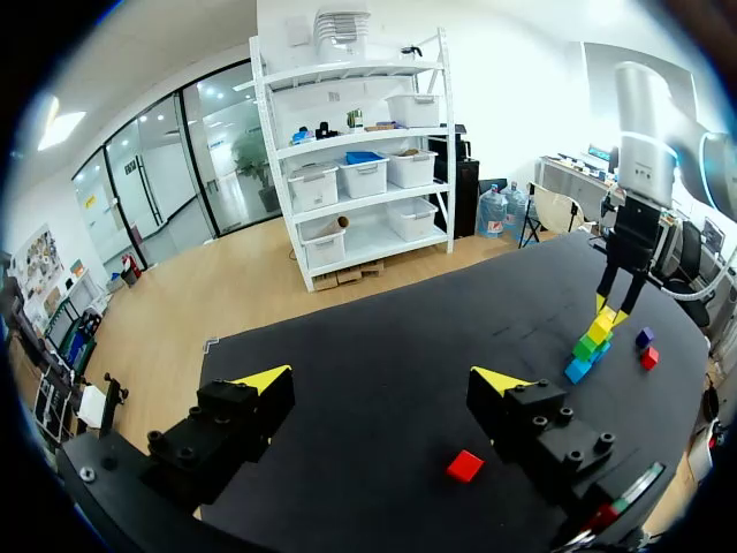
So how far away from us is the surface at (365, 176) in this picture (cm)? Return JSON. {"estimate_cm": 135.3}
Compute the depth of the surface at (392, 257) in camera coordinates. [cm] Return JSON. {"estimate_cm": 189.7}
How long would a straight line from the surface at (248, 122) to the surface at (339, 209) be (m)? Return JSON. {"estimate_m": 1.939}
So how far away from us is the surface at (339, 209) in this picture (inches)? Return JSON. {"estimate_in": 54.9}
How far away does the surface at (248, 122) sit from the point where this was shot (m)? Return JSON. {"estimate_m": 2.002}
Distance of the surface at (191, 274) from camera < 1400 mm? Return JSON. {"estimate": false}
